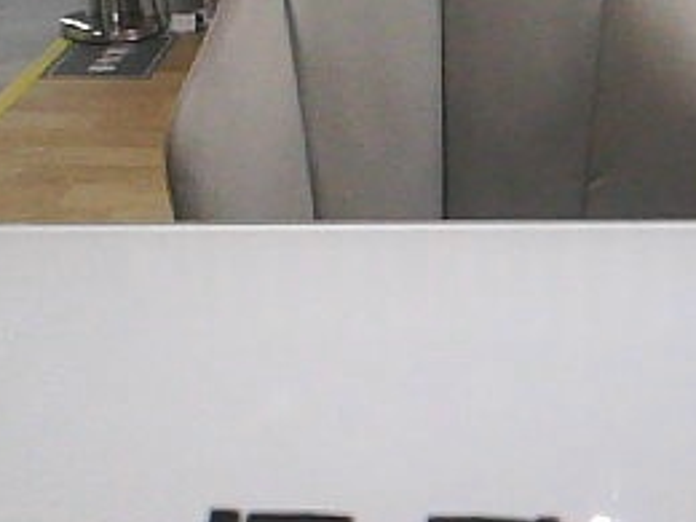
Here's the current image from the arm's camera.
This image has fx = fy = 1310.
The camera sees the point at (325, 54) at a depth of 109.5cm.
From the look of it, the point at (12, 314) is 77.7cm from the camera.
The camera sees the point at (528, 343) at a depth of 72.8cm.
A straight line from the point at (327, 461) to the point at (12, 314) would be 24.4cm long.
The 3D distance between the point at (392, 301) and the point at (325, 54) comes to 37.2cm.
From the point at (627, 60) to the point at (528, 343) it is 42.5cm.
